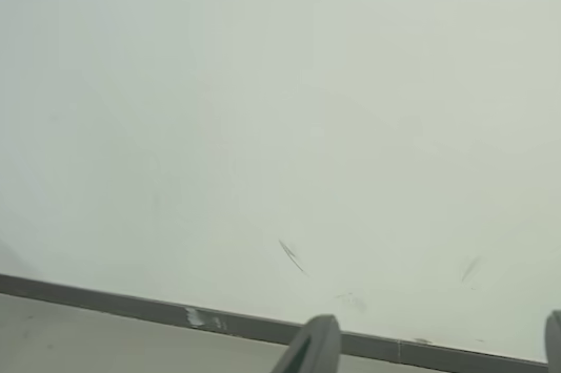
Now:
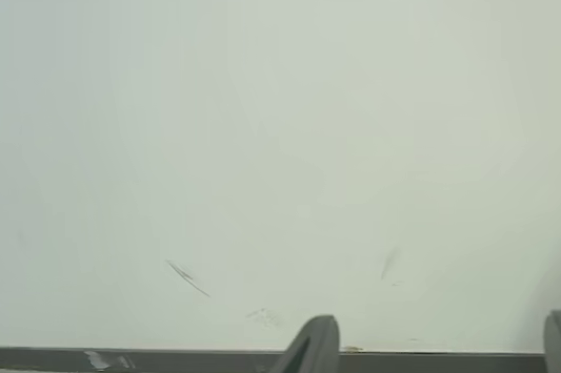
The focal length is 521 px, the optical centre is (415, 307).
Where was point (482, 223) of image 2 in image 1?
out of view
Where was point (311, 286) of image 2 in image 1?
[398, 279]
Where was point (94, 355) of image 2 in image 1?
[192, 312]
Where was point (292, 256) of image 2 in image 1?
[388, 251]
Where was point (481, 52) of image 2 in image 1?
out of view
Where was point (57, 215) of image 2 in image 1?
[192, 186]
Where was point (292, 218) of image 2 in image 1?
[396, 217]
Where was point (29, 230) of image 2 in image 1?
[165, 196]
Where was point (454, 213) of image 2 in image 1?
[540, 233]
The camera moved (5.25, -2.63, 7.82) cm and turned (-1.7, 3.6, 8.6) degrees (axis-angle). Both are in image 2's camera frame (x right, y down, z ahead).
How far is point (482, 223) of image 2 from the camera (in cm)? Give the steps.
Same point in image 1: out of view, so can't triangulate
Depth ≈ 54.2 cm
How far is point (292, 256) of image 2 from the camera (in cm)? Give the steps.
Same point in image 1: (388, 251)
Lens distortion: small
Corrected for the turn = (388, 251) rotated by (1.7, -3.6, -8.6) degrees = (346, 242)
Parallax in x = 346 − 292 = 54 px
Pixels from centre = 346 − 415 = -69 px
Depth = (focal length × move right − pixels from centre × move ahead) ÷ parallax = (521 × 5.25 − (-69) × 7.82) ÷ 54 = (2735.25 − (-539.58)) ÷ 54 = 3274.83 ÷ 54 = 60.6 cm
